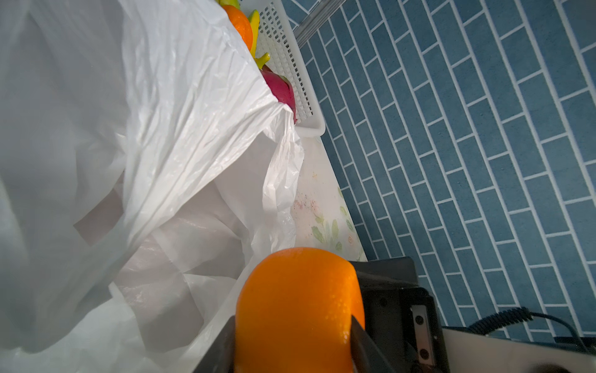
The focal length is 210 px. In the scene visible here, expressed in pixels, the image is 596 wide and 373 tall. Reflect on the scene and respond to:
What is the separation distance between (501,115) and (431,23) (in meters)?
0.25

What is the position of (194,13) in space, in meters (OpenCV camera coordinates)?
(-0.038, -0.072, 0.084)

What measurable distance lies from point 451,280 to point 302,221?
475mm

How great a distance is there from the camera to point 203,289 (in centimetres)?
25.0

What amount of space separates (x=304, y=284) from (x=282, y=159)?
9.7cm

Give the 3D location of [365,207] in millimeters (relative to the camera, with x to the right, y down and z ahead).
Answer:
(250, 13, 688)

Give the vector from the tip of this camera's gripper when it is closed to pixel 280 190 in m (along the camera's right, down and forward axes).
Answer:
(-0.007, -0.060, 0.073)

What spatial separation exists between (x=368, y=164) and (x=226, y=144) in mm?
622

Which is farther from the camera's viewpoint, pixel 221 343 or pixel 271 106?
pixel 271 106

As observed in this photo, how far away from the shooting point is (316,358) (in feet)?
0.24

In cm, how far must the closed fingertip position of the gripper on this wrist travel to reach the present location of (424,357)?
10.5

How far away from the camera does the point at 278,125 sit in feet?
0.47

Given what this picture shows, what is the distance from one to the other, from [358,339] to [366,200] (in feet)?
2.13

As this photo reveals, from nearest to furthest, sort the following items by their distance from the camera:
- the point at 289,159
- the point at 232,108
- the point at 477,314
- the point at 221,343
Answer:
the point at 221,343 → the point at 232,108 → the point at 289,159 → the point at 477,314

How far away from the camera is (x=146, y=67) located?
0.07 meters

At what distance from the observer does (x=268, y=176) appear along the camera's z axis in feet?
0.52

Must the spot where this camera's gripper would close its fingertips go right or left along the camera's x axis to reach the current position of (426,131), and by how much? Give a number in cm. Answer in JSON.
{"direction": "right", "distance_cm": 35.7}

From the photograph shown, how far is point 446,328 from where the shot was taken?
0.457ft

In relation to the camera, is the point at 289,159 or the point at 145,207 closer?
the point at 145,207

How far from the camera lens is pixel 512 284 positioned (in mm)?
513

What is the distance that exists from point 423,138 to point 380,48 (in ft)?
0.84

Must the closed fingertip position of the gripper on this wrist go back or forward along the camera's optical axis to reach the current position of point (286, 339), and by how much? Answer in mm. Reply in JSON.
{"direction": "back", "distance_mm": 20}

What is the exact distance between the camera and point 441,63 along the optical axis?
500mm

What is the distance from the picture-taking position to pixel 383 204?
2.138 ft

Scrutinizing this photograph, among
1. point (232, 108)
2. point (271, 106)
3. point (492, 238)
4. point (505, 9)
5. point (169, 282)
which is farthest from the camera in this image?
point (492, 238)

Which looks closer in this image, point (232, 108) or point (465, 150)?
point (232, 108)

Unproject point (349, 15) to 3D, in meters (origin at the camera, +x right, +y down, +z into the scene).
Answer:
(0.168, -0.499, 0.593)
